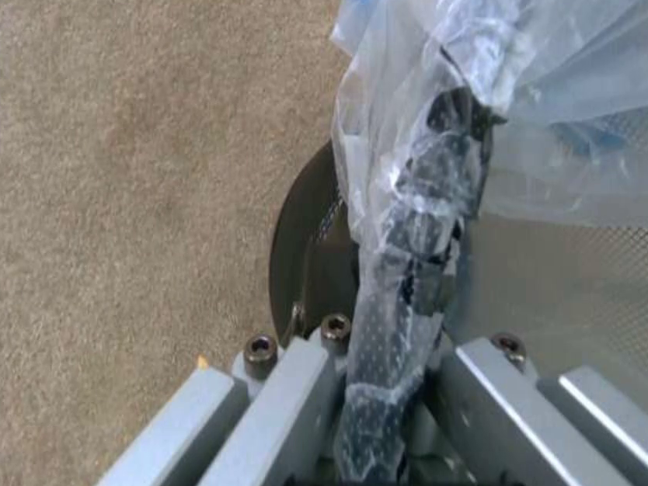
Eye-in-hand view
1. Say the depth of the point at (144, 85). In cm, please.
Around 34.5 centimeters.
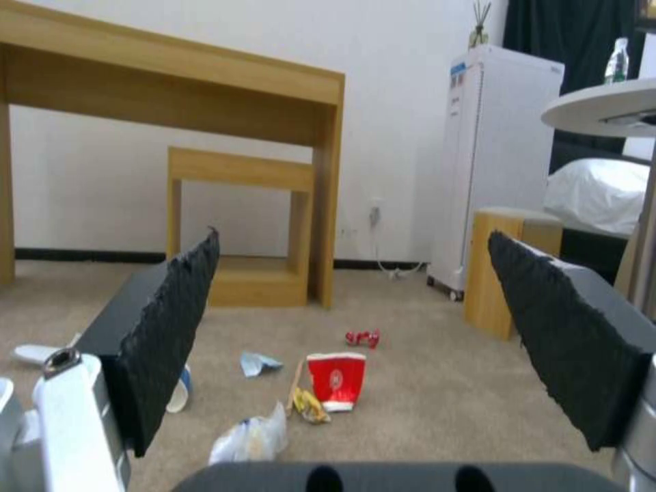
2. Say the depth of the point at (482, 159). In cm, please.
Around 173.9 centimeters.
